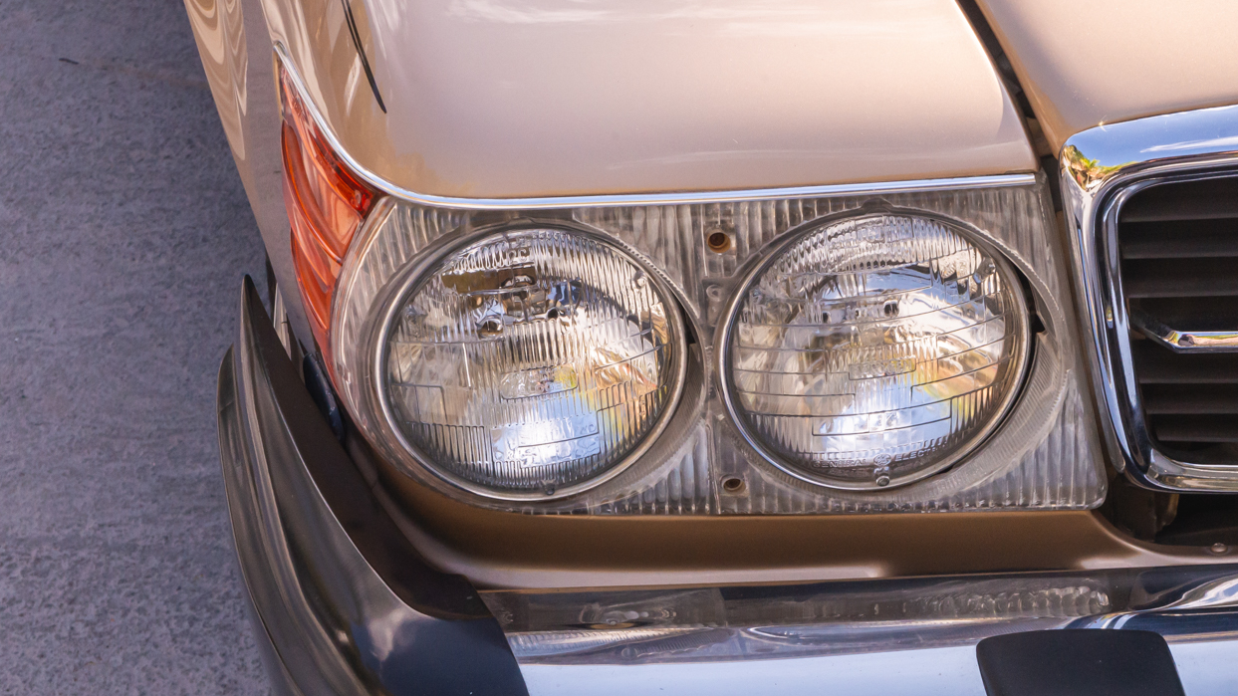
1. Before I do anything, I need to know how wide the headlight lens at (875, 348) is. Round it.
14 centimetres.
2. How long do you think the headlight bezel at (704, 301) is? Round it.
35 centimetres.
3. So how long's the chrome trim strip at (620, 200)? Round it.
31 centimetres.
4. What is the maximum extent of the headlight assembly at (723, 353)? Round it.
34 centimetres.
